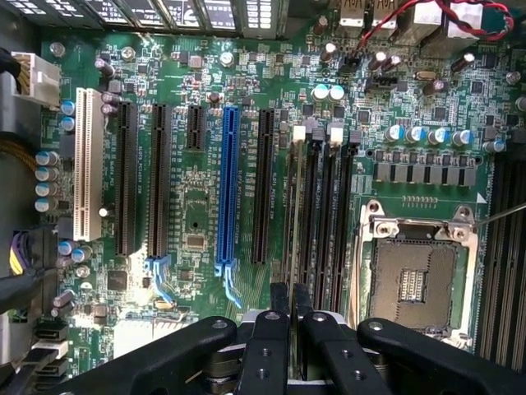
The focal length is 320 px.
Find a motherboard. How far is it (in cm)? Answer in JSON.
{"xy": [190, 223], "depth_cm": 19.6}
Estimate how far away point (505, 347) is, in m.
0.201
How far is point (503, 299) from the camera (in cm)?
19.6
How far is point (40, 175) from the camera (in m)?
0.184
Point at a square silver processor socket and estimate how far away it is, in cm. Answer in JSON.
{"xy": [411, 284], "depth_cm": 19.9}
